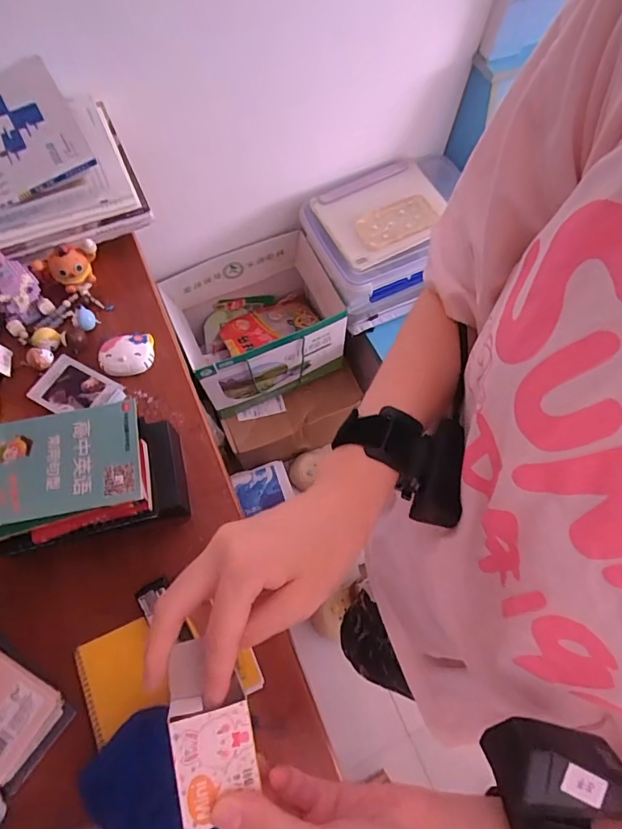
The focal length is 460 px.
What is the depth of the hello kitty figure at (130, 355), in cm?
56.0
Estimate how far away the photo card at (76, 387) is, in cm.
54.1
